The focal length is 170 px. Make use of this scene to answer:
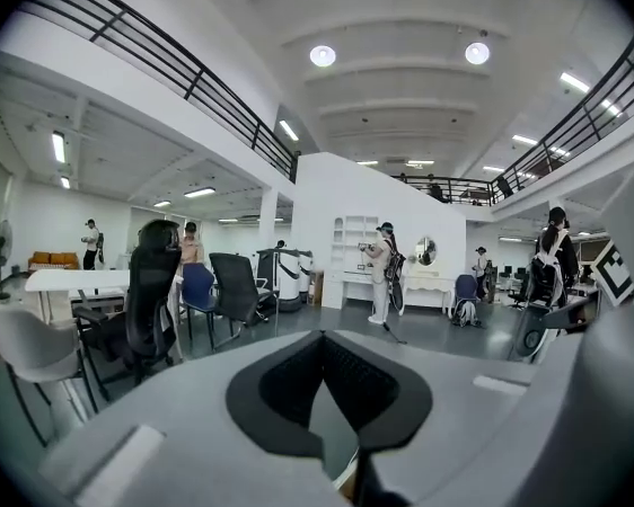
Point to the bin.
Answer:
[351, 483]

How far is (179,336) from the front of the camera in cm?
153.7

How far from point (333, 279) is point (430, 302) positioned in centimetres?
216.1

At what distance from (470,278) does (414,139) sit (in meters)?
6.17

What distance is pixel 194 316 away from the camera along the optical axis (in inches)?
84.69

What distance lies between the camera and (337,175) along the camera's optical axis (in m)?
3.85

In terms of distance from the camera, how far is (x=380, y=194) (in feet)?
11.48

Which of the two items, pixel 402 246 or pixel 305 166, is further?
pixel 305 166

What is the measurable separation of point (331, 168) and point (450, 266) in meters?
3.54

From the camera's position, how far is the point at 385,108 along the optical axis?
452.5 cm

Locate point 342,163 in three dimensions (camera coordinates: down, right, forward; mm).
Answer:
(-2197, 617, 3832)

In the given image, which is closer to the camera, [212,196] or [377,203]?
[377,203]

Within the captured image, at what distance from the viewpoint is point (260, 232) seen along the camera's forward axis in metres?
3.46

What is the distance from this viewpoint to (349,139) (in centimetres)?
640.8

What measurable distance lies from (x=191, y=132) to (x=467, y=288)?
515.9 centimetres

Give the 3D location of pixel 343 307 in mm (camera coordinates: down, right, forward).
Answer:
(1091, 534, 3355)

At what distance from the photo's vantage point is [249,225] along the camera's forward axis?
7.01m

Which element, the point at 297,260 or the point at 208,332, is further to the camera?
the point at 297,260
